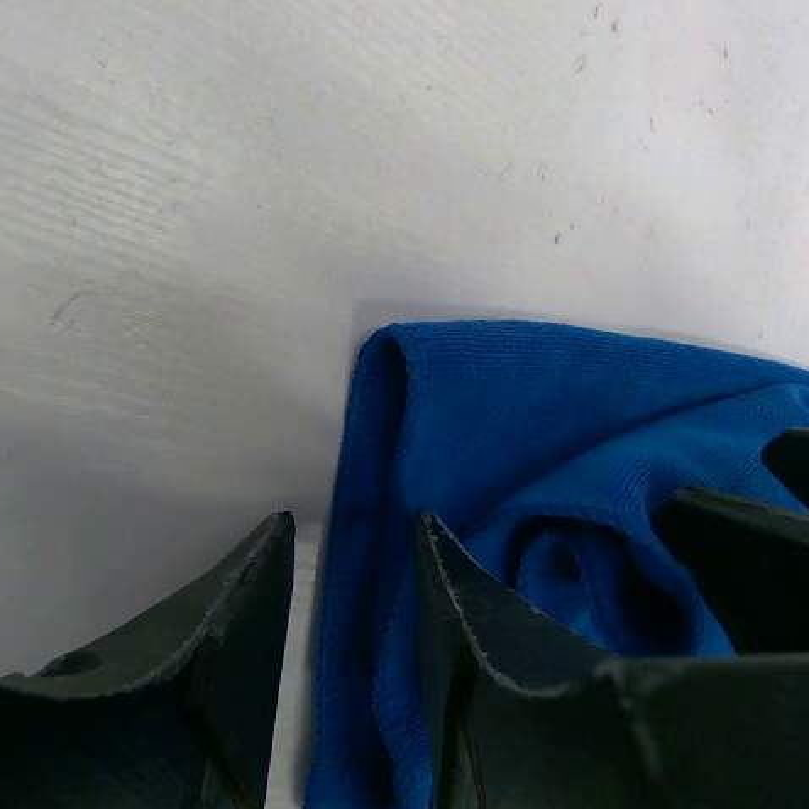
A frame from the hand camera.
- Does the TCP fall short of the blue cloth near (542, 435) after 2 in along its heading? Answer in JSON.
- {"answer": false}
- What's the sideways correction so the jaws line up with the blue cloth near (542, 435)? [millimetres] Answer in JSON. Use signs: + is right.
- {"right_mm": 50}
